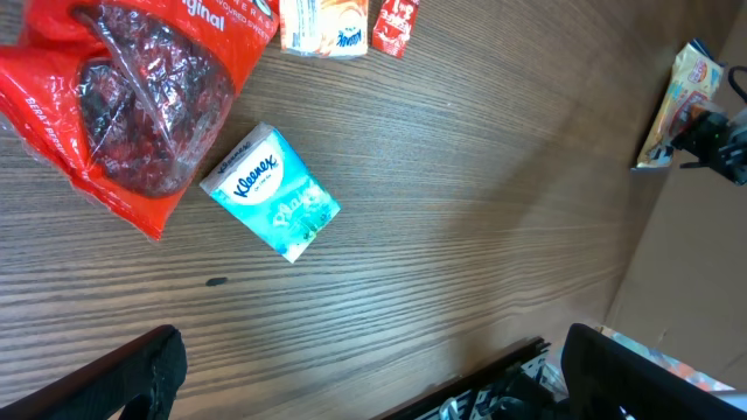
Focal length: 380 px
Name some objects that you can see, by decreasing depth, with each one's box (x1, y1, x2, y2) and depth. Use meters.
1. red candy wrapper: [372, 0, 419, 58]; 0.260 m
2. blue Kleenex tissue pack: [201, 123, 341, 262]; 0.211 m
3. yellow snack packet: [280, 0, 369, 58]; 0.196 m
4. red dried fruit bag: [0, 0, 278, 239]; 0.145 m

